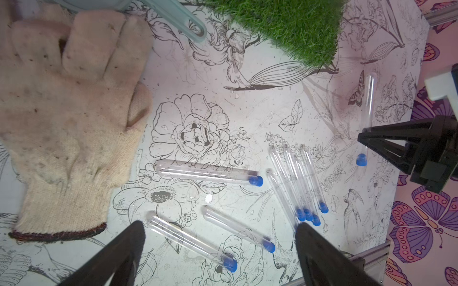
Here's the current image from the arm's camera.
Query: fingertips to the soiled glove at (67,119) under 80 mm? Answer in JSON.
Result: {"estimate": false}
